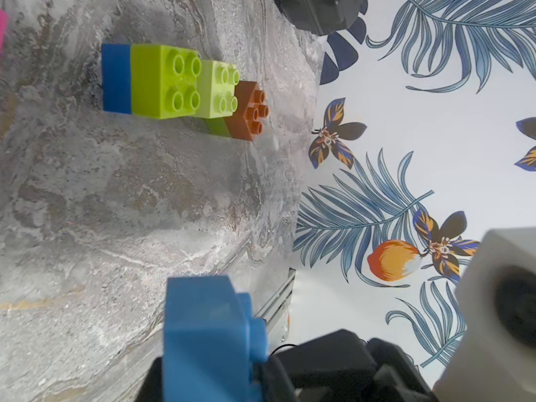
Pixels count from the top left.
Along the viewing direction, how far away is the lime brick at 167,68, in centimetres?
About 15.9 cm.
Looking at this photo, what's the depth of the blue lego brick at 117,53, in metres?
About 0.165 m.
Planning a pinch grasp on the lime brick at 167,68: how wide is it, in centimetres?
About 3.3 cm.
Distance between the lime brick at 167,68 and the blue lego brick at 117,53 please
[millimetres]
About 27 mm.
